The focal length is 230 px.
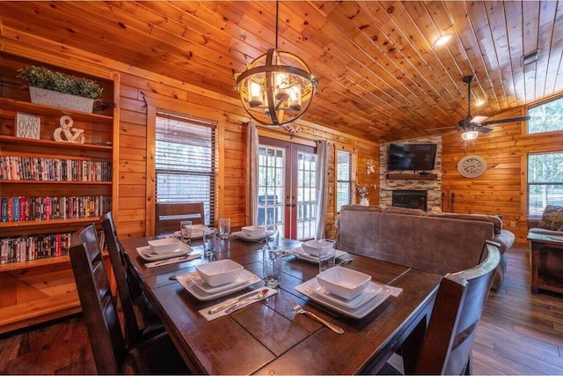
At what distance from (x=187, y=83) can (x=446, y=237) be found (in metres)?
3.71

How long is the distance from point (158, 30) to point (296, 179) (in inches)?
117

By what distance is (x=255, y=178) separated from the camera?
352cm

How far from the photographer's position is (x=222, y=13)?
81.9 inches

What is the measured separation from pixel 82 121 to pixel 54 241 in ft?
3.97

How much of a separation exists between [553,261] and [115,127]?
206 inches

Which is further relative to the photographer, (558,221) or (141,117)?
(558,221)

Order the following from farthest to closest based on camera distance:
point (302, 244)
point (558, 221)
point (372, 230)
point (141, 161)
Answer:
point (558, 221)
point (372, 230)
point (141, 161)
point (302, 244)

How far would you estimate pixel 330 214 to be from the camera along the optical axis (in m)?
5.25

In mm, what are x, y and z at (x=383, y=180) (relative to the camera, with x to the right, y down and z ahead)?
(3122, -243, 7090)

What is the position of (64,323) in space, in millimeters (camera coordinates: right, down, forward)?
(-2043, 1276, 2174)

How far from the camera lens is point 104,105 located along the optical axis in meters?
2.39

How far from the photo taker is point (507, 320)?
2.22m

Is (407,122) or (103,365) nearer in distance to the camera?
(103,365)

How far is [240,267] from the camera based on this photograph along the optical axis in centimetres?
114

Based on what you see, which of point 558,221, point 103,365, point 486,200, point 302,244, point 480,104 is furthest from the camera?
point 486,200

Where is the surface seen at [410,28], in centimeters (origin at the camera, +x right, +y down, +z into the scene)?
(135, -167, 242)

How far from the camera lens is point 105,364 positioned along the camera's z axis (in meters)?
0.81

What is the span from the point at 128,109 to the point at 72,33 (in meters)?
0.75

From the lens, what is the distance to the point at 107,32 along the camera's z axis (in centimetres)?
217

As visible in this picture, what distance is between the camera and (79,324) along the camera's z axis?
2188 millimetres

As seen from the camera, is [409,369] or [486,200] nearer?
[409,369]

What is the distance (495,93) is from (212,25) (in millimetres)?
5327
